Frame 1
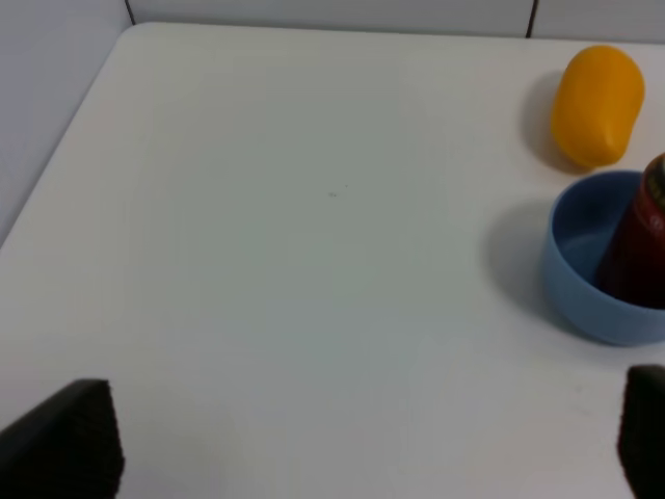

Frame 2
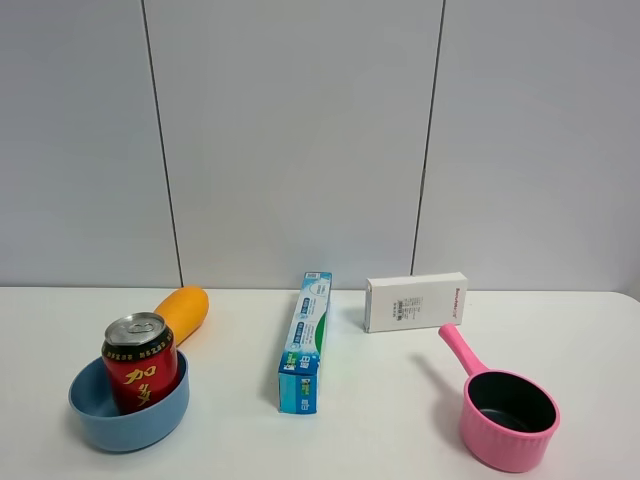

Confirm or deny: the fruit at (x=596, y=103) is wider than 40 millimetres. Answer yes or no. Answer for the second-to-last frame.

yes

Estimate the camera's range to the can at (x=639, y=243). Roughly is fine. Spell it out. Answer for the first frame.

three hundred sixty-six millimetres

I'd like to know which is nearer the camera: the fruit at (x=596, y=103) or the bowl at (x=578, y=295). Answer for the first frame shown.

the bowl

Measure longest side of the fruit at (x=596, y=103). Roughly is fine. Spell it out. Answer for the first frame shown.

one hundred one millimetres

